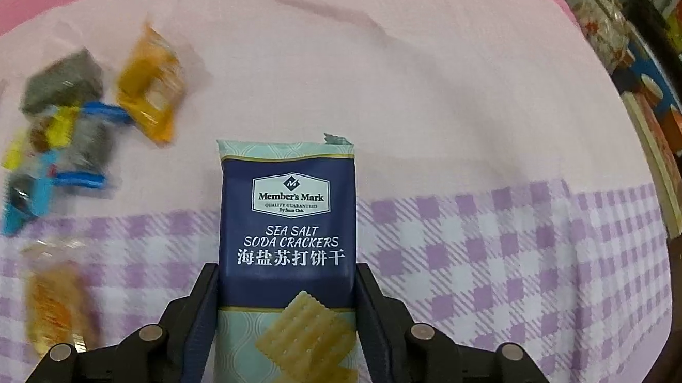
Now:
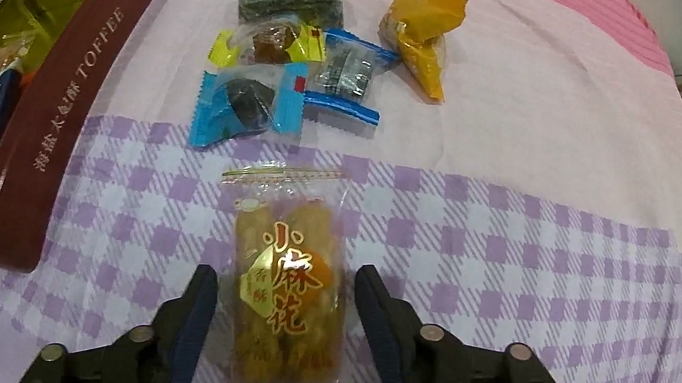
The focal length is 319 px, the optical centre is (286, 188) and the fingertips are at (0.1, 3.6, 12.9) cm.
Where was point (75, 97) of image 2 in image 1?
out of view
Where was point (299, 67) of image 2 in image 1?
[50, 155]
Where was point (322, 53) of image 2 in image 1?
[70, 134]
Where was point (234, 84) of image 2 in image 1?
[14, 184]
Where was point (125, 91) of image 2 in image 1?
out of view
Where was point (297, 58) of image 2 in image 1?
[53, 145]
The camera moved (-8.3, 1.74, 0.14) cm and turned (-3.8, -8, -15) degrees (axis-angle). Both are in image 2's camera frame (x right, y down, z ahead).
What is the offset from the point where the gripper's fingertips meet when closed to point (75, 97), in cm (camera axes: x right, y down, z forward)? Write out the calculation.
Match in image 1: out of view, so can't triangulate
Depth ≈ 16.2 cm
Right of the camera ≈ -13.3 cm
Down from the camera ≈ -5.7 cm
From the fingertips = (right, down, depth) − fingertips = (-13.3, -5.7, 16.2) − (0.1, 3.6, 12.9) = (-13.4, -9.3, 3.3) cm
Between the fingers? no
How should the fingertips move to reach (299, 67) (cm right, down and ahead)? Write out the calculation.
Match in image 1: (50, 155)
Lens distortion: too large to triangulate
Depth ≈ 15.4 cm
Right of the camera ≈ 0.7 cm
Down from the camera ≈ -6.2 cm
From the fingertips = (right, down, depth) − fingertips = (0.7, -6.2, 15.4) − (0.1, 3.6, 12.9) = (0.6, -9.8, 2.5) cm
Between the fingers? no
